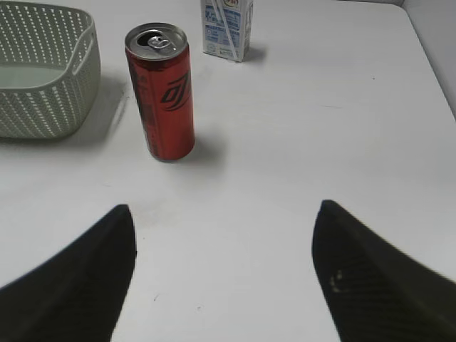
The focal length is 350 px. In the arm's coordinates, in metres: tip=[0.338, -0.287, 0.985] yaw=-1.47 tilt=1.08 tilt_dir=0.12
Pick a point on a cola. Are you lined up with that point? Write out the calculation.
Cola: pixel (162, 92)
Going straight down, the gripper lands at: (229, 338)
Offset right in the picture ≈ -0.054 m
Offset up in the picture ≈ 0.178 m
Picture right, in the arm's axes = (cos(yaw), sin(yaw)) = (cos(-1.47), sin(-1.47)) = (0.101, -0.995)
Picture up, in the arm's axes = (-sin(yaw), cos(yaw)) = (0.995, 0.101)
Move = offset right × picture right + offset up × picture up = -0.054 × (0.101, -0.995) + 0.178 × (0.995, 0.101) = (0.172, 0.072) m
New position = tip + move = (0.338, -0.287) + (0.172, 0.072) = (0.510, -0.215) m
Distance to move = √(0.172² + 0.072²) = 0.186 m
Lined up (within 0.02 m)? 0.186 ≥ 0.02, so no
